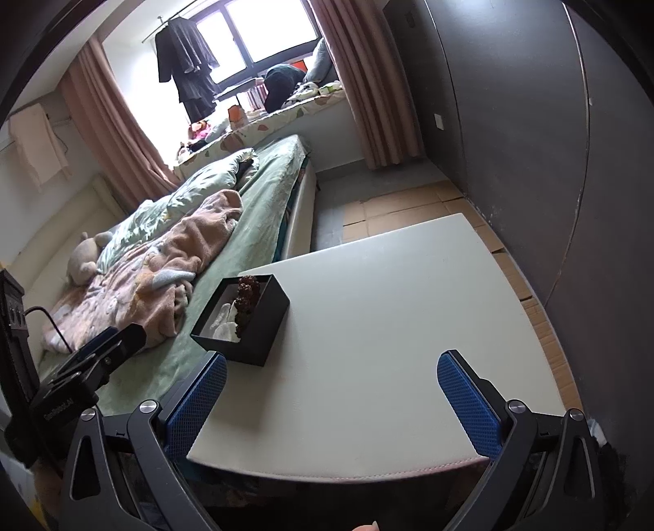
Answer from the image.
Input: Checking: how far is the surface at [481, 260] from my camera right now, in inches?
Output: 11.8
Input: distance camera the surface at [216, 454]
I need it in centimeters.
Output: 23.1
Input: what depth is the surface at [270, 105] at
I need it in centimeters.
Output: 152.8
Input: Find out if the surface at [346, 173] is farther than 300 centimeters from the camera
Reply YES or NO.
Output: NO
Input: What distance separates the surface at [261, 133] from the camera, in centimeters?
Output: 151.4
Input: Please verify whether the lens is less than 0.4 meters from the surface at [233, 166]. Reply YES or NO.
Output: NO
